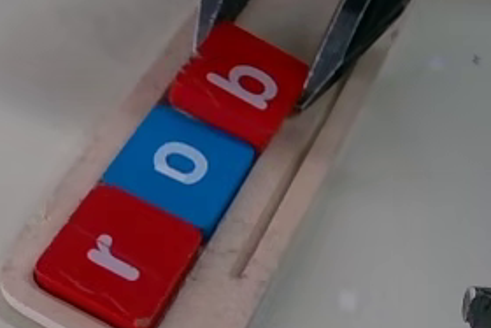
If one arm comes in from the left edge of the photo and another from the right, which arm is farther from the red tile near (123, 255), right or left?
right
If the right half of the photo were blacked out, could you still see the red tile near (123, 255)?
yes
